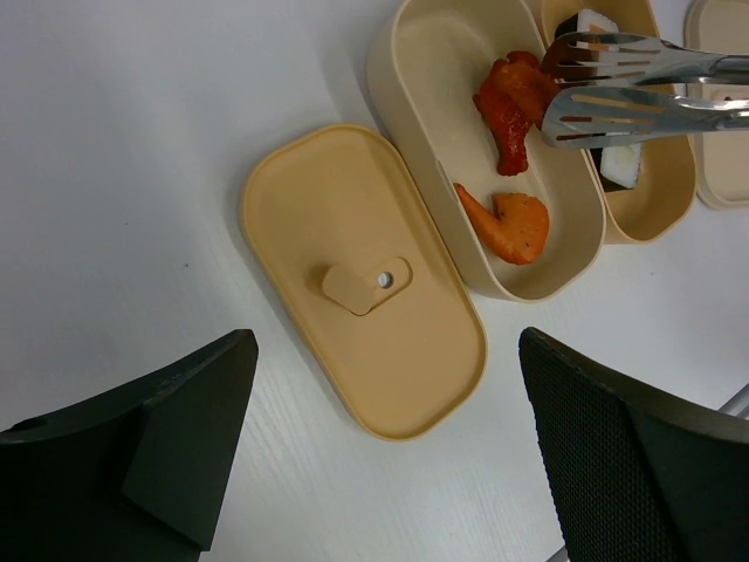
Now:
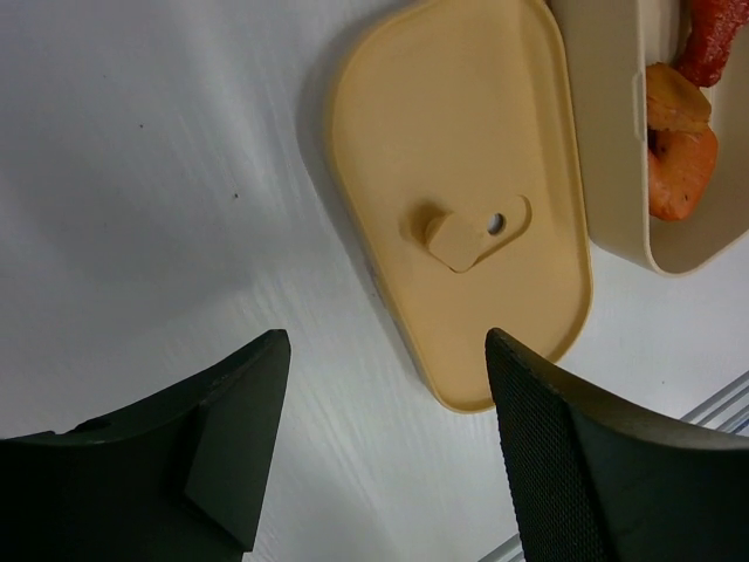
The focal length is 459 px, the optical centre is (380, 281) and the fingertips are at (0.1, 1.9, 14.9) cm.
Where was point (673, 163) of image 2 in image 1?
[510, 222]
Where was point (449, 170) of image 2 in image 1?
[338, 241]
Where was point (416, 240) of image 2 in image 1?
[318, 290]
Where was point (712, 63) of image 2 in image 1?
[516, 156]
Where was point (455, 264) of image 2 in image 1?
[355, 308]
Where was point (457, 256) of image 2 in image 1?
[355, 303]
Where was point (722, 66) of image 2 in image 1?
[525, 157]
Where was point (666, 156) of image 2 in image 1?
[504, 218]
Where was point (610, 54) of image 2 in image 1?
[422, 155]
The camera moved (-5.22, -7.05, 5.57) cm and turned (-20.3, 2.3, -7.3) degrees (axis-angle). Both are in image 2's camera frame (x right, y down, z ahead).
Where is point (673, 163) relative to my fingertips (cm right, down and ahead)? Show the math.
In image 1: (510, 222)
Lens distortion: small
Corrected for the turn = (510, 222) rotated by (20.3, -2.3, 7.3) degrees = (522, 62)
Shift in x = 522 - 673 = -151 px
Pixels from centre = 522 - 380 = 142 px
Depth = (focal length * move right - pixels from centre * move ahead) / shift = (459 * (-5.22) - 142 * 5.57) / (-151) = (-2395.98 - 790.94) / (-151) = -3186.92 / (-151) = 21.1 cm
Right of the camera ~ 13.7 cm
Down from the camera ~ -5.5 cm
Offset = (right, down, depth) - fingertips = (13.7, -5.5, 21.1) - (0.1, 1.9, 14.9) = (13.6, -7.4, 6.2) cm
Between the fingers? no
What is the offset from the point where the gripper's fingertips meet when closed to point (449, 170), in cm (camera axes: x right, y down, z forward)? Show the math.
In image 1: (338, 241)
Lens distortion: small
Corrected for the turn = (338, 241) rotated by (20.3, -2.3, 7.3) degrees = (331, 57)
Shift in x = 331 - 449 = -118 px
Pixels from centre = 331 - 380 = -49 px
Depth = (focal length * move right - pixels from centre * move ahead) / shift = (459 * (-5.22) - (-49) * 5.57) / (-118) = (-2395.98 - (-272.93)) / (-118) = -2123.05 / (-118) = 18.0 cm
Right of the camera = (x - centre x) * depth / focal length = (449 - 380) * 18.0 / 459 = 2.7 cm
Down from the camera = (y - centre y) * depth / focal length = (170 - 281) * 18.0 / 459 = -4.4 cm
Offset = (right, down, depth) - fingertips = (2.7, -4.4, 18.0) - (0.1, 1.9, 14.9) = (2.6, -6.3, 3.1) cm
Between the fingers? no
